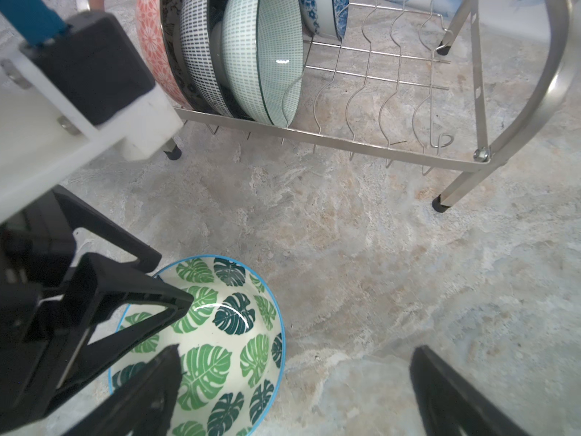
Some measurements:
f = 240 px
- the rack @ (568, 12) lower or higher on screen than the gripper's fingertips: Higher.
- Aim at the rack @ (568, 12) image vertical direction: Up.
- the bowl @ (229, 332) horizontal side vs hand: Left.
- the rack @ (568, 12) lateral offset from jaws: 15.8 centimetres to the right.
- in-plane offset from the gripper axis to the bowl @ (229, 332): 5.7 centimetres to the left; 9.5 centimetres down.
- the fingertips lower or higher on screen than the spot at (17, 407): Higher.
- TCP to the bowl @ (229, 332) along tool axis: 9.1 centimetres.
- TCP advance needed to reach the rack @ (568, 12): 11.2 centimetres.
